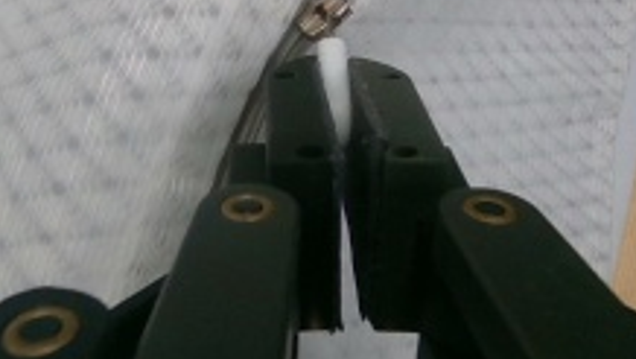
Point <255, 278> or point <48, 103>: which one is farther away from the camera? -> Point <48, 103>.
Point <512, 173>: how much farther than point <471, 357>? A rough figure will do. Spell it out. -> Nine centimetres.
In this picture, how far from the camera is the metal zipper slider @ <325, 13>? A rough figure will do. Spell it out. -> Fourteen centimetres.
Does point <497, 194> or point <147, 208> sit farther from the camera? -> Point <147, 208>.
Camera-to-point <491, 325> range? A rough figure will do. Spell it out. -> Six centimetres.
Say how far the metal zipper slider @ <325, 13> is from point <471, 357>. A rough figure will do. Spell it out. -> Nine centimetres.
